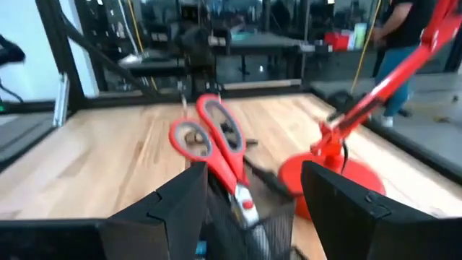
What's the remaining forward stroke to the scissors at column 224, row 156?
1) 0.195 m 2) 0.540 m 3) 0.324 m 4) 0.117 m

4

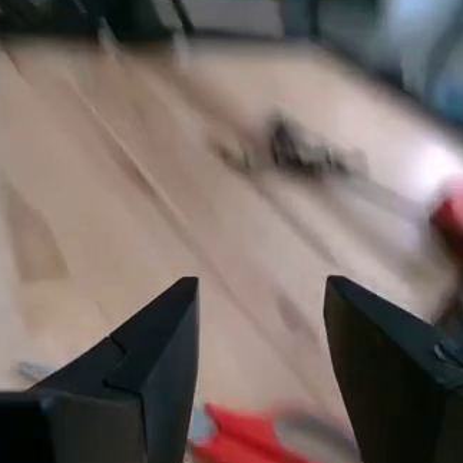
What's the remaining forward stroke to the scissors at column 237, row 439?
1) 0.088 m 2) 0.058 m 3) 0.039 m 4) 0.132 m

1

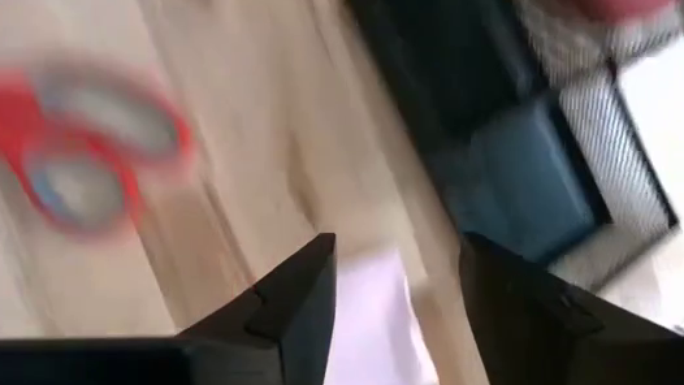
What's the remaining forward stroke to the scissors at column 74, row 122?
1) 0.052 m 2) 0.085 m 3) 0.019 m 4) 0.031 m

2

